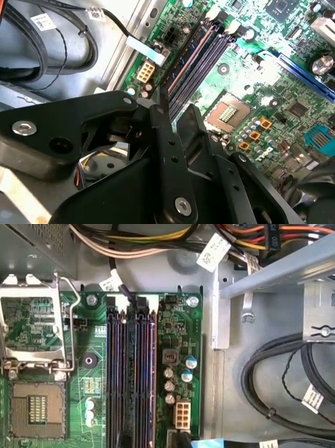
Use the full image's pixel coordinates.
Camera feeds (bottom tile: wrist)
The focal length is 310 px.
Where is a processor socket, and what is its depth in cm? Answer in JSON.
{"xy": [38, 409], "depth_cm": 22.6}
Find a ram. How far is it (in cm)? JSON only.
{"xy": [151, 367], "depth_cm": 21.3}
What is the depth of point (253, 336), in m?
0.234
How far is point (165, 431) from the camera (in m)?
0.217
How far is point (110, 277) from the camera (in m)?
0.229
